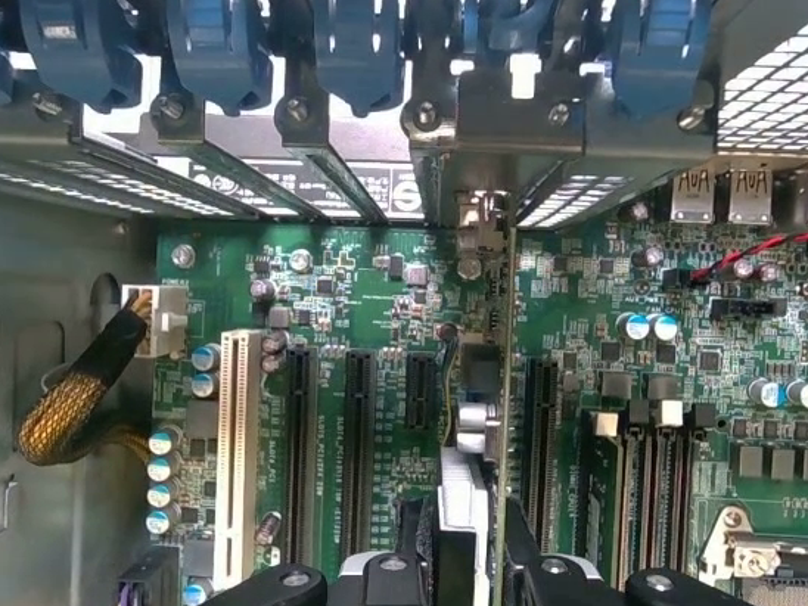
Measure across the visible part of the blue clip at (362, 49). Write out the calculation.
True size ≈ 1.1 cm
Opposite edges: (316, 52), (399, 48)
Apparent size = sqrt((399 - 316)^2 + (52 - 48)^2) = 83 px
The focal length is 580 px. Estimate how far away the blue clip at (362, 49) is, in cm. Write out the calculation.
Depth = focal length * true size / apparent size = 580 * 1.1 / 83 = 7.7 cm
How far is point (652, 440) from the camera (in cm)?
19.4
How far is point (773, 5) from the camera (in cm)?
8.1
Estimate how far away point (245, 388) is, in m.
0.191
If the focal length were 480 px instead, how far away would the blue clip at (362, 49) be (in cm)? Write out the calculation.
Depth = focal length * true size / apparent size = 480 * 1.1 / 83 = 6.4 cm
